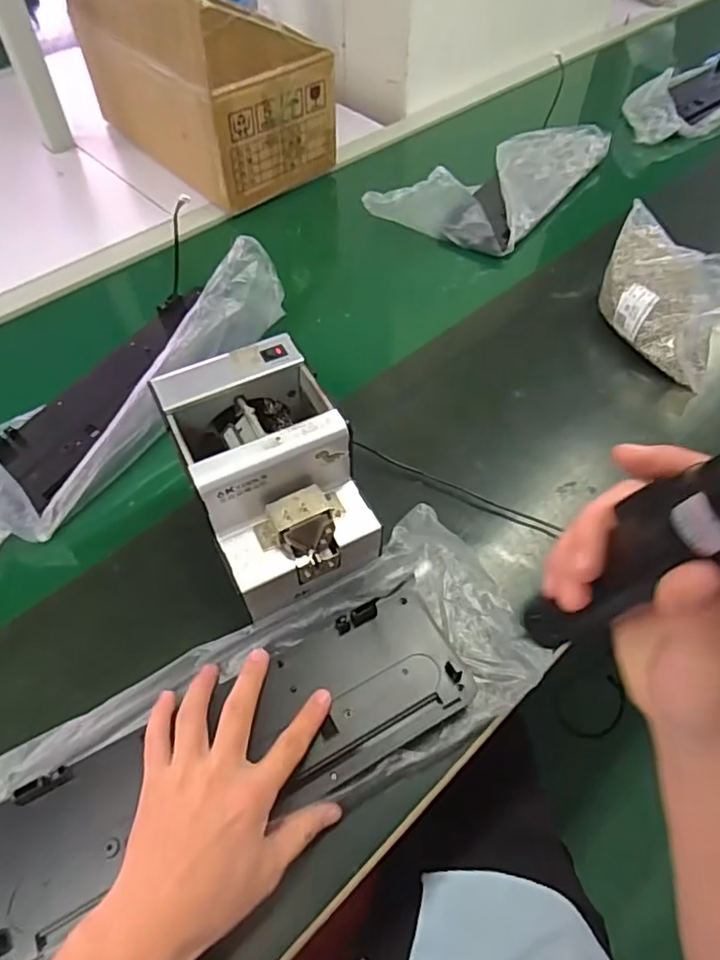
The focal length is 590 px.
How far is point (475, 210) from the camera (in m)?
0.836
